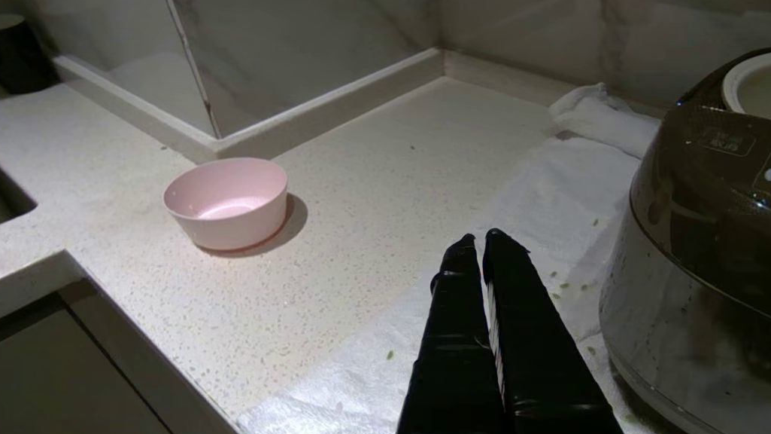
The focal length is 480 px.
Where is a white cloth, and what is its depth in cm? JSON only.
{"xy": [324, 426], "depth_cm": 33.8}
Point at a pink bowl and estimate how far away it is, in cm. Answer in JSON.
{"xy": [224, 200], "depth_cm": 54.0}
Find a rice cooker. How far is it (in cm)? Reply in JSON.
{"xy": [766, 290], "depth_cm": 20.3}
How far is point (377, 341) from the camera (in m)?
0.40
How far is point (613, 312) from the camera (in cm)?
29.9
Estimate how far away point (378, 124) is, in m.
0.69
